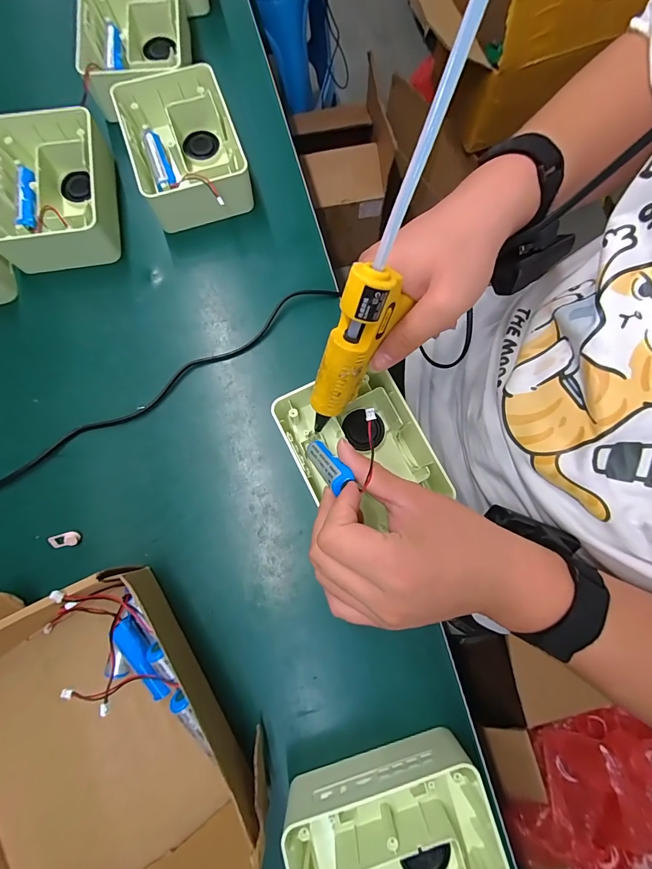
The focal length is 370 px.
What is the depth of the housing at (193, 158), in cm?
38.0
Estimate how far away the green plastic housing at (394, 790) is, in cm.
26.5
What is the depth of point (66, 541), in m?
0.31
